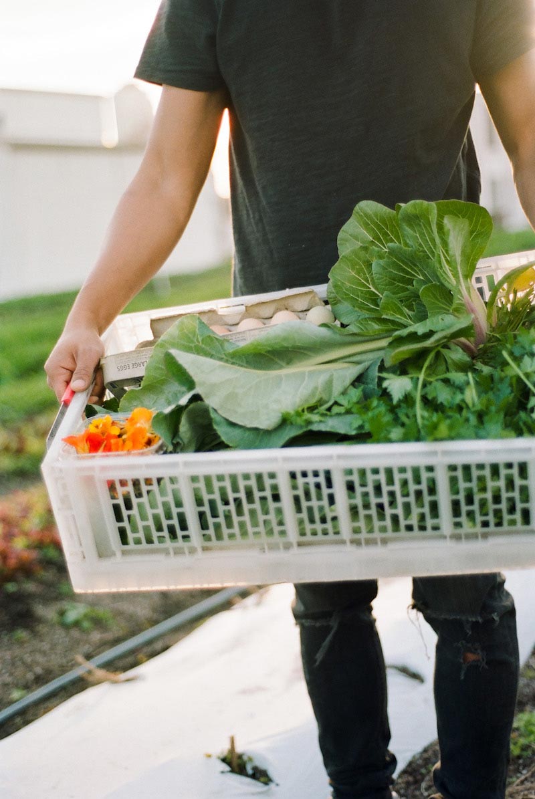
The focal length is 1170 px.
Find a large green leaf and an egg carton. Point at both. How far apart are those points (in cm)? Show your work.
Large green leaf: pixel (264, 388), depth ≈ 123.0 cm
Egg carton: pixel (212, 315), depth ≈ 151.0 cm
Gap across the image ≈ 11.7 cm
Depth gap = 151.0 - 123.0 = 28.0 cm
Total distance = sqrt(gap across the image^2 + depth gap^2) = sqrt(11.7^2 + 28.0^2) = 30.3 cm
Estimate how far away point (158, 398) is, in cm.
127.4
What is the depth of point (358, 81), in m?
1.459
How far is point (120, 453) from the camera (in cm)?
119.0
